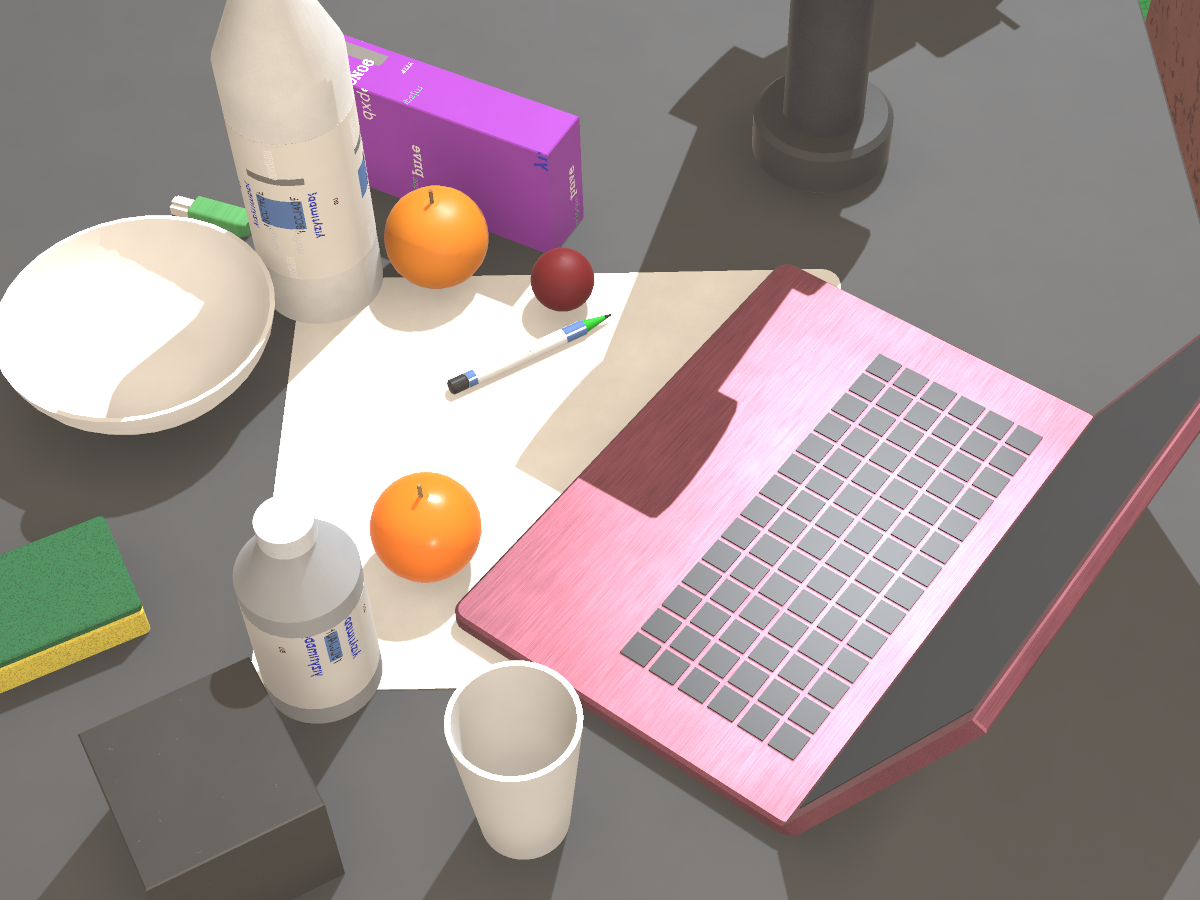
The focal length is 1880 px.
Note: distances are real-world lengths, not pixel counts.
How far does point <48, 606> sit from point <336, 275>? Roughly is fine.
27cm.
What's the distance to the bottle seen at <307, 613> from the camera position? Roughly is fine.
93cm.
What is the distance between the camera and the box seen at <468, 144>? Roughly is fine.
118cm.
